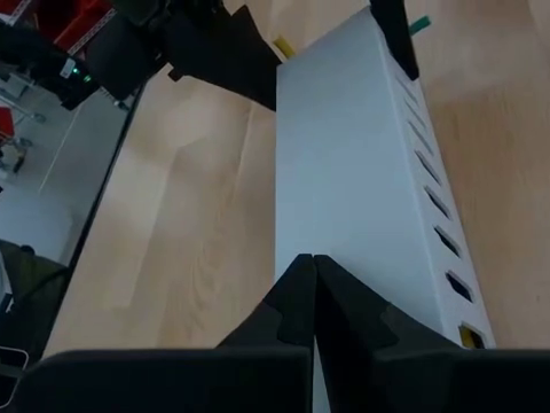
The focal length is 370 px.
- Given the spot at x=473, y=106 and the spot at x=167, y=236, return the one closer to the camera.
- The spot at x=473, y=106.
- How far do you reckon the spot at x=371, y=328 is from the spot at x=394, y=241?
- Approx. 1.6 inches.
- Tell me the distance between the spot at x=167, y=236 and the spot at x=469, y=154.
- Approx. 8.2 inches.
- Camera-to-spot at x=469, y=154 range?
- Approx. 6.2 inches.
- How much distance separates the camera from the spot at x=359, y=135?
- Approx. 4.8 inches.
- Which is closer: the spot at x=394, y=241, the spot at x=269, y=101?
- The spot at x=394, y=241.
